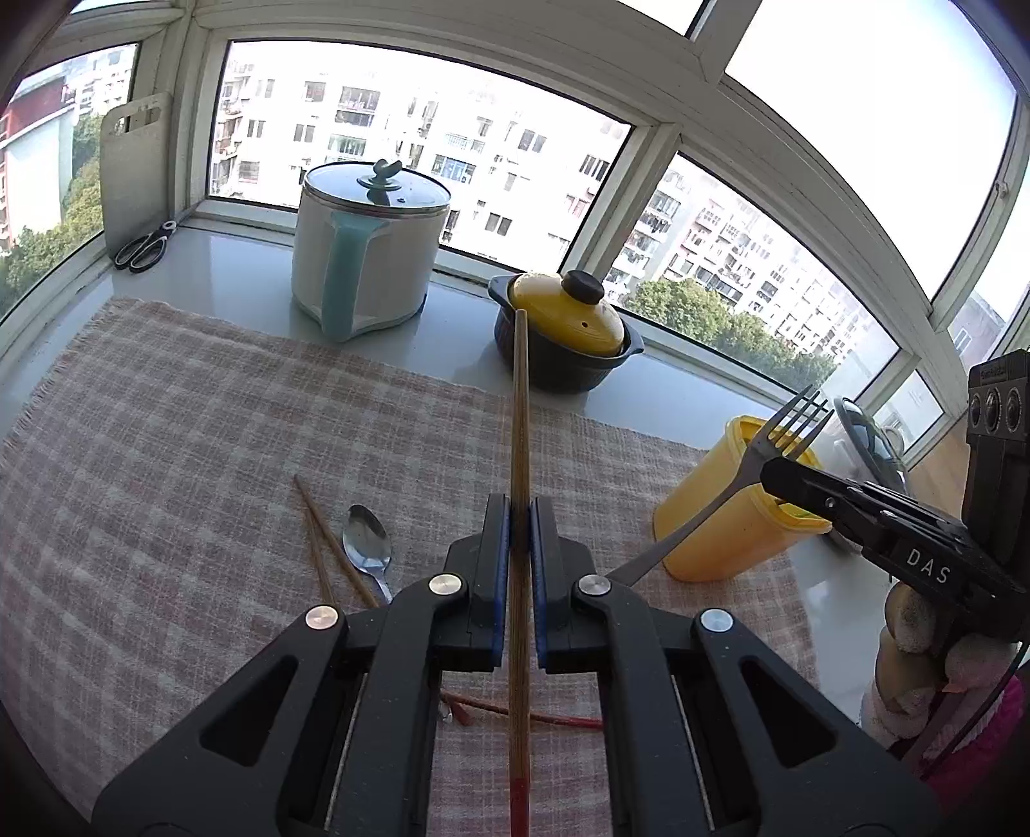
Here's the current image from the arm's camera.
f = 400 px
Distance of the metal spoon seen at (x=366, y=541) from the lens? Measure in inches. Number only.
10.2

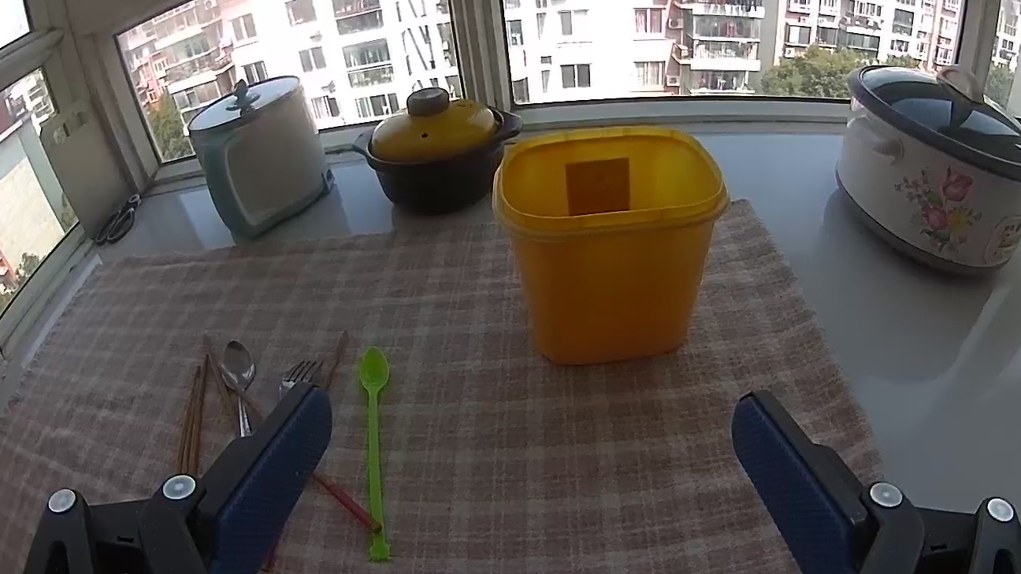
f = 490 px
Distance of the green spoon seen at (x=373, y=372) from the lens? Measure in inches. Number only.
14.3

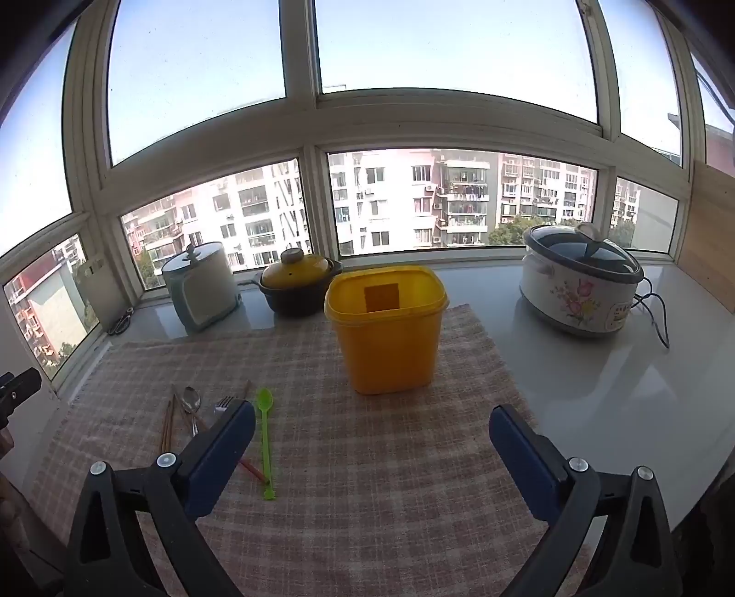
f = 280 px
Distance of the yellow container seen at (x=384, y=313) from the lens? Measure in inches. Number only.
11.8

